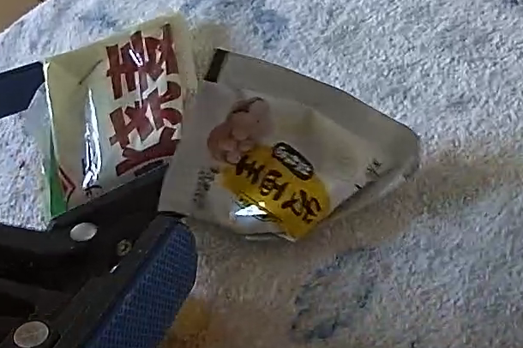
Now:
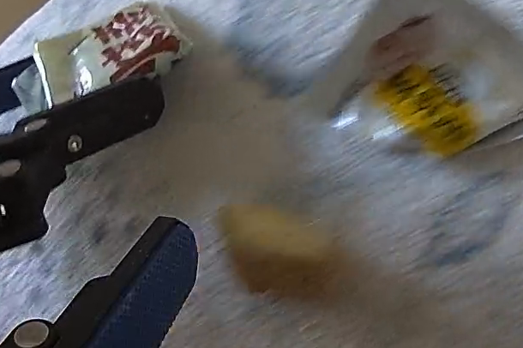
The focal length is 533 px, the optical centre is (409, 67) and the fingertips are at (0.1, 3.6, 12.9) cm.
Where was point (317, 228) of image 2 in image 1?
[194, 300]
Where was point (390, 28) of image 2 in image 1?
[222, 116]
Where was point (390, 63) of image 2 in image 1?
[231, 150]
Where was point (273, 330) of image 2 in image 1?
out of view
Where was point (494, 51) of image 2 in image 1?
[331, 126]
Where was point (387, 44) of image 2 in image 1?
[224, 131]
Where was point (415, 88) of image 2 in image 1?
[260, 170]
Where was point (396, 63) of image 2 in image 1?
[238, 149]
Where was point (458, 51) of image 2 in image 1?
[296, 128]
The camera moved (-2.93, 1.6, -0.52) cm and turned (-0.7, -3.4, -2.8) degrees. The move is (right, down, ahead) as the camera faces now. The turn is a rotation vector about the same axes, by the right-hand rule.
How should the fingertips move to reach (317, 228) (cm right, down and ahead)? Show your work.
In image 1: (194, 300)
Lens distortion: too large to triangulate
Depth ≈ 13.9 cm
Right of the camera ≈ -2.5 cm
Down from the camera ≈ 4.4 cm
Offset = (right, down, depth) - fingertips = (-2.5, 4.4, 13.9) - (0.1, 3.6, 12.9) = (-2.6, 0.8, 1.0) cm
Between the fingers? maybe
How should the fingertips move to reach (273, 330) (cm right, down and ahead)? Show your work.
In image 1: out of view, so can't triangulate
Depth ≈ 12.5 cm
Right of the camera ≈ -3.6 cm
Down from the camera ≈ 7.0 cm
Offset = (right, down, depth) - fingertips = (-3.6, 7.0, 12.5) - (0.1, 3.6, 12.9) = (-3.7, 3.4, -0.4) cm
Between the fingers? no
